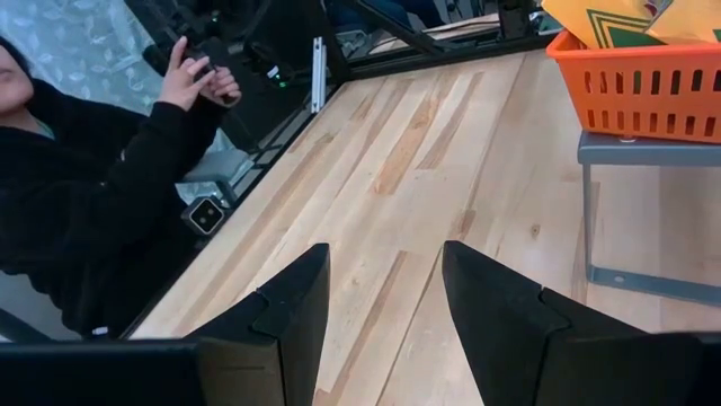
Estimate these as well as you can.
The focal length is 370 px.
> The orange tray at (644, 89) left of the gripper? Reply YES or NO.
NO
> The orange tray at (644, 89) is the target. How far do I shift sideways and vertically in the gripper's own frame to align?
It's 0.125 m to the right and 0.045 m up.
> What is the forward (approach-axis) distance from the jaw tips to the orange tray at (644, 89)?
Something like 0.084 m.
